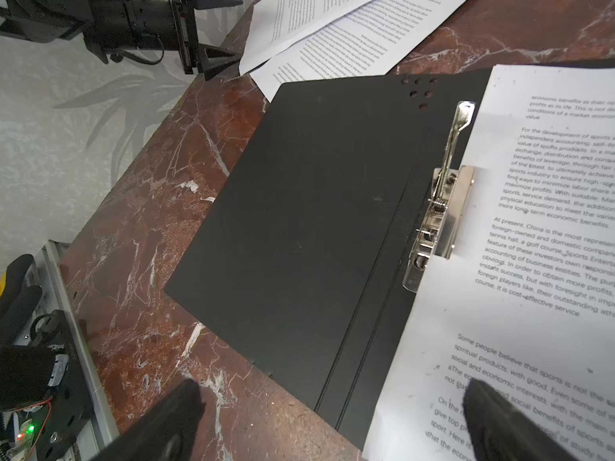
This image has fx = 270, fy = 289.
Turn the picture a full 360 degrees. Is the metal clip now to the right or left of the folder?
Answer: right
With the camera looking straight north, which compass direction, west or east, leads from the metal clip toward the folder?
Answer: west
